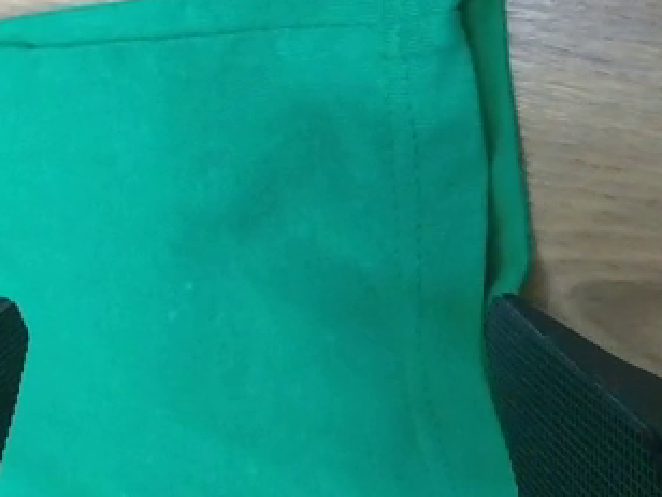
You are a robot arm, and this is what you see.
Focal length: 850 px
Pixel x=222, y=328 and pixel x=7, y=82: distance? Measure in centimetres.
8 cm
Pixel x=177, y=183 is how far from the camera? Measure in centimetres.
20 cm
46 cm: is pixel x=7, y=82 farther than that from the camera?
nope
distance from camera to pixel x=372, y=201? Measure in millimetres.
176 mm
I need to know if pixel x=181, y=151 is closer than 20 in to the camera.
yep
